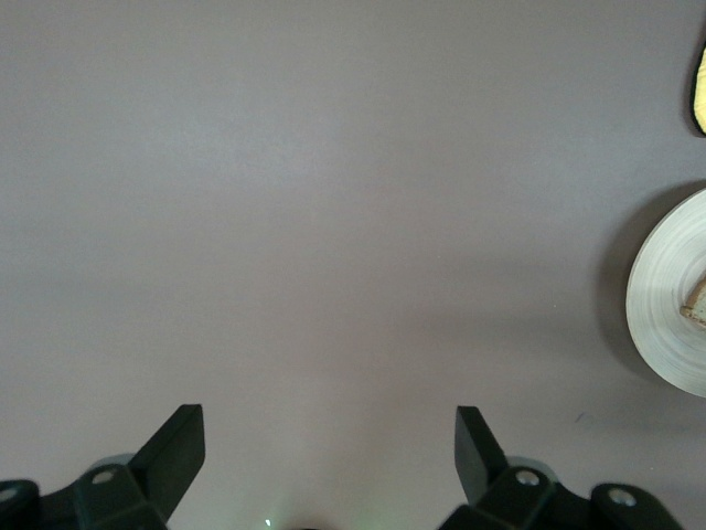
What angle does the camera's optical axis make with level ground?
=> approximately 80°
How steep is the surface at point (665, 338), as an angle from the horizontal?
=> approximately 10°
